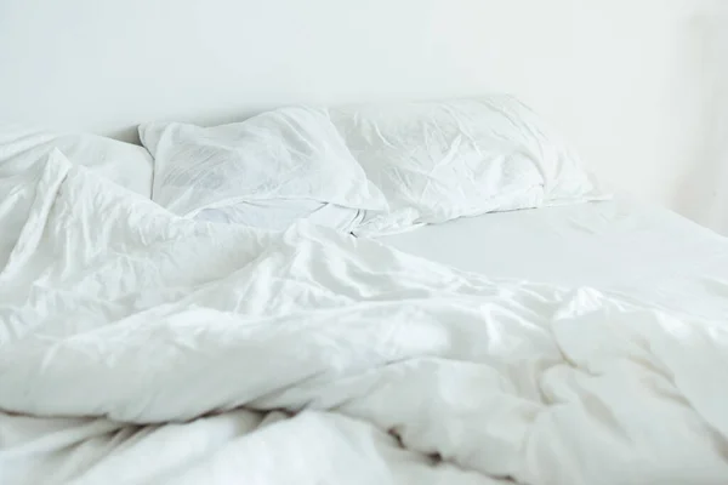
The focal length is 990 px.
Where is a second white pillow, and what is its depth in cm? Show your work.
Position in the image: (256, 165)
Endpoints: (154, 160), (360, 167)
Size in pixels = √((360 − 154)² + (167 − 160)²) = 206 px
Actual size ≈ 51.3 cm
Depth = focal length × actual size ÷ size in pixels = 990 × 51.3 ÷ 206 = 246.5 cm
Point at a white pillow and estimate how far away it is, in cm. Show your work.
Position in the image: (459, 160)
Endpoints: (350, 148), (585, 172)
Size in pixels = √((585 − 350)² + (172 − 148)²) = 236 px
Actual size ≈ 64.0 cm
Depth = focal length × actual size ÷ size in pixels = 990 × 64.0 ÷ 236 = 268.5 cm
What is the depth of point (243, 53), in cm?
267.9
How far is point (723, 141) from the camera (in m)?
3.524
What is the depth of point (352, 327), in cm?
173.4
